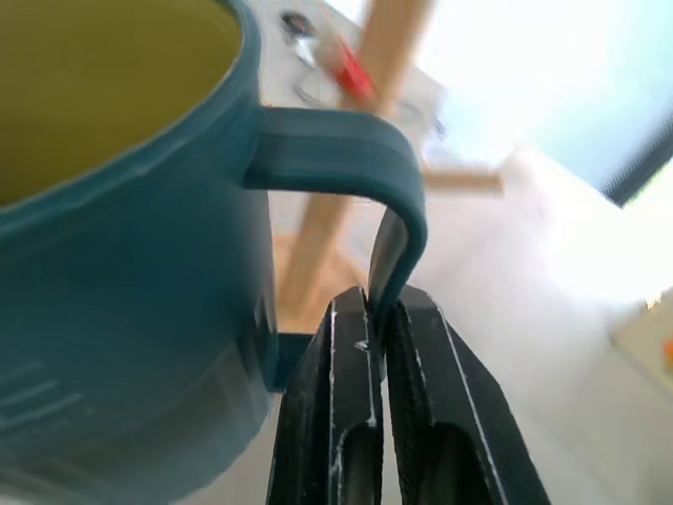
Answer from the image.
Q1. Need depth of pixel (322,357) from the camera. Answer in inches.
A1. That's 2.8 in.

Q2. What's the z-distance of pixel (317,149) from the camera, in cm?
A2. I'd say 6.3 cm.

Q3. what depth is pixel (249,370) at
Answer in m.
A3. 0.092 m, roughly.

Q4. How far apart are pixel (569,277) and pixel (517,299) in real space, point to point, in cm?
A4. approx 7.9 cm

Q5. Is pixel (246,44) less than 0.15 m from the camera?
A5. Yep.

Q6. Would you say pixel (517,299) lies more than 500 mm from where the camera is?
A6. Nope.

